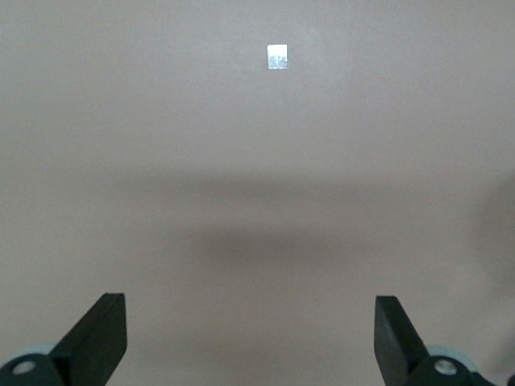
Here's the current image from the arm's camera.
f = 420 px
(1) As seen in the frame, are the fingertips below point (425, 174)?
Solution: Yes.
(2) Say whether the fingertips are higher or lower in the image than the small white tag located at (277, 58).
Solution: In the image, the fingertips appear lower than the small white tag located at (277, 58).
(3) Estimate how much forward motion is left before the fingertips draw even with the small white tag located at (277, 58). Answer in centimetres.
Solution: Around 38.4 cm forward.
